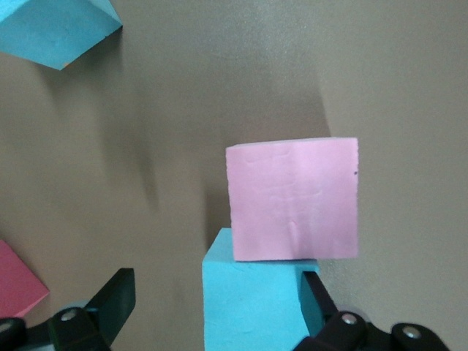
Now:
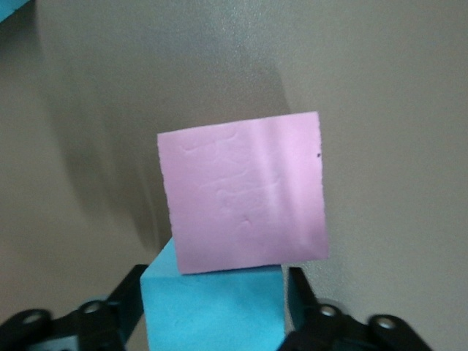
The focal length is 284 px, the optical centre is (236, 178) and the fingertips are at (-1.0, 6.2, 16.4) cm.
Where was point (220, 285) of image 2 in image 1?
[267, 271]
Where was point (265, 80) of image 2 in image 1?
[308, 103]
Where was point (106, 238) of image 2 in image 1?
[164, 225]
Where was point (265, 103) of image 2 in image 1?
[307, 121]
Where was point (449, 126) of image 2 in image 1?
out of view
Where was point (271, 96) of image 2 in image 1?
[313, 116]
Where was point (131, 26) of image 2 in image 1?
[197, 52]
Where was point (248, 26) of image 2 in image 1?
[298, 56]
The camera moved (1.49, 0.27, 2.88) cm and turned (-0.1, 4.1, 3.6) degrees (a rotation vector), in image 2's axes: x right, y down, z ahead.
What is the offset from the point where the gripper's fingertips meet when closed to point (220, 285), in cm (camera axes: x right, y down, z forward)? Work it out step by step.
In image 1: (267, 271)
Lens distortion: small
Without the rotation = (267, 271) rotated by (0.1, -4.1, -3.6) degrees = (252, 268)
Disparity in x = 252 - 220 = 32 px
Pixels from centre = 252 - 236 = 16 px
Depth = (focal length * move right - pixels from centre * move ahead) / disparity = (284 * 1.49 - 16 * 2.88) / 32 = (423.16 - 46.08) / 32 = 377.08 / 32 = 11.8 cm
Right of the camera = (x - centre x) * depth / focal length = (220 - 236) * 11.8 / 284 = -0.7 cm
Down from the camera = (y - centre y) * depth / focal length = (285 - 178) * 11.8 / 284 = 4.4 cm
From the fingertips = (right, down, depth) - fingertips = (-0.7, 4.4, 11.8) - (-1.0, 6.2, 16.4) = (0.3, -1.8, -4.6) cm
Between the fingers? no
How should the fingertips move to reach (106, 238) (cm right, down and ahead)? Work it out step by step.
In image 1: (164, 225)
Lens distortion: small
Without the rotation = (164, 225) rotated by (0.1, -4.1, -3.6) degrees = (145, 231)
Disparity in x = 145 - 106 = 39 px
Pixels from centre = 145 - 236 = -91 px
Depth = (focal length * move right - pixels from centre * move ahead) / disparity = (284 * 1.49 - (-91) * 2.88) / 39 = (423.16 - (-262.08)) / 39 = 685.24 / 39 = 17.6 cm
Right of the camera = (x - centre x) * depth / focal length = (106 - 236) * 17.6 / 284 = -8.1 cm
Down from the camera = (y - centre y) * depth / focal length = (238 - 178) * 17.6 / 284 = 3.7 cm
From the fingertips = (right, down, depth) - fingertips = (-8.1, 3.7, 17.6) - (-1.0, 6.2, 16.4) = (-7.1, -2.5, 1.2) cm
Between the fingers? no
